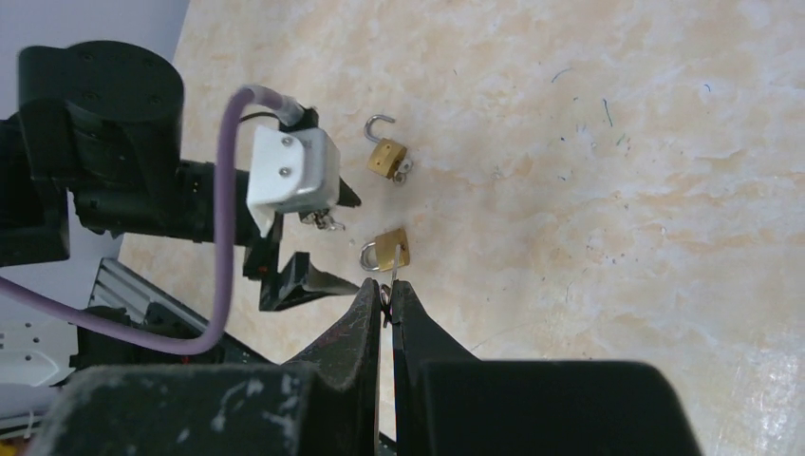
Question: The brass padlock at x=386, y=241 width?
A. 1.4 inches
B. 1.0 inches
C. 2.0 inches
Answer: A

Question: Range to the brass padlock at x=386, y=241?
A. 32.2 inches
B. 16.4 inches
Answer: B

